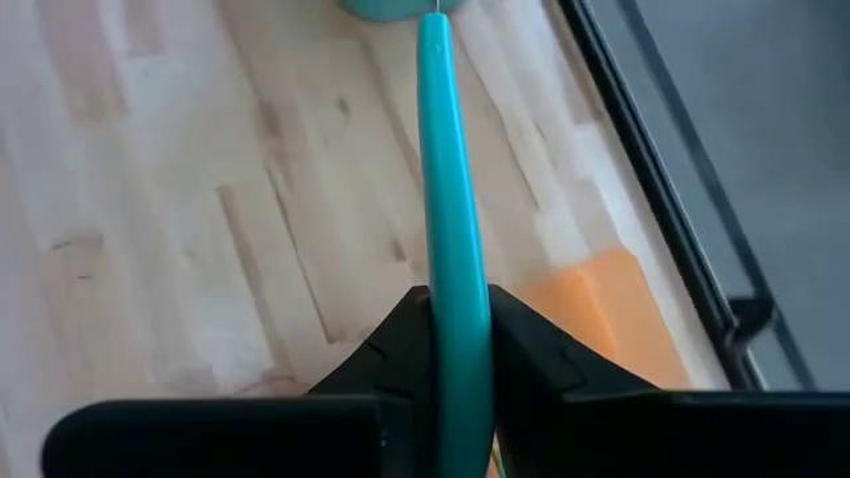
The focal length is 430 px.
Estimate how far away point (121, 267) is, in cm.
33.0
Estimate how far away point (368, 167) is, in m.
0.40
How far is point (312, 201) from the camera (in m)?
0.38
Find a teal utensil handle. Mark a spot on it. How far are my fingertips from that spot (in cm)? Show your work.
Where the fingertips would meet: pixel (465, 309), depth ≈ 10.9 cm
Teal utensil handle: pixel (456, 256), depth ≈ 8.6 cm
Ahead = object depth - fingertip depth = 8.6 - 10.9 = -2.3 cm
Right of the fingertips ≈ -0.4 cm
Down from the fingertips ≈ -1.4 cm
Straight-line distance = sqrt(ahead^2 + right^2 + down^2) = sqrt((-2.3)^2 + (-0.4)^2 + (-1.4)^2) = 2.7 cm
